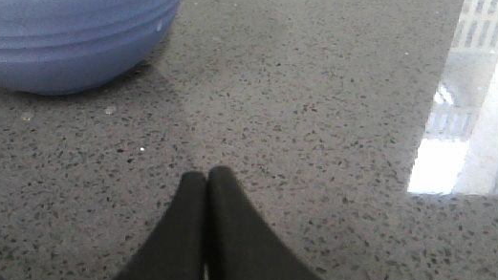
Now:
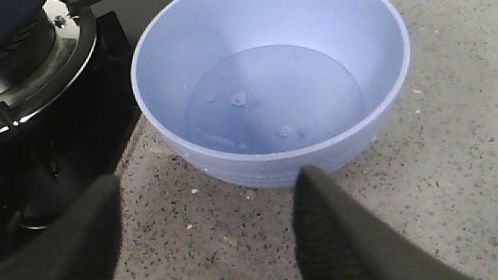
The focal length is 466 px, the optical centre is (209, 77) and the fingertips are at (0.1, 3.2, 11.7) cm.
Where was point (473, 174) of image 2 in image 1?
[261, 86]
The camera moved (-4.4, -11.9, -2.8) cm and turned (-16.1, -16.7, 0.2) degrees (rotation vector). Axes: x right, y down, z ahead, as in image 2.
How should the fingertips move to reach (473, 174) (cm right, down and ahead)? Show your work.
Match in image 1: (261, 86)
Lens distortion: small
Without the rotation = (261, 86) rotated by (16.1, 16.7, -0.2) degrees = (413, -54)
Parallax in y = -54 - 174 = -228 px
Pixels from centre = -54 - 77 = -131 px
Depth = (focal length × move down - pixels from centre × move ahead) / parallax = (466 × (-11.9) - (-131) × (-2.8)) / (-228) = (-5545.4 - 366.8) / (-228) = -5912.2 / (-228) = 25.9 cm
Right of the camera = (x - centre x) × depth / focal length = (473 - 209) × 25.9 / 466 = 14.7 cm
Down from the camera = (y - centre y) × depth / focal length = (174 - 77) × 25.9 / 466 = 5.4 cm
From the fingertips = (right, down, depth) - fingertips = (14.7, 5.4, 25.9) - (0.1, 3.2, 11.7) = (14.6, 2.2, 14.2) cm
Between the fingers? no
